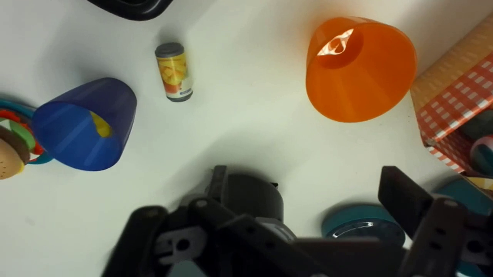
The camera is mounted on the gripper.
Question: Reading this photo right to left, which comes first, the dark blue cup near (89, 152) or the orange cup near (362, 52)?
Answer: the orange cup

Question: Hauling the orange cup near (362, 52) over to the dark blue cup near (89, 152), which side of the orange cup near (362, 52) is the trailing side, right or left?
Answer: right

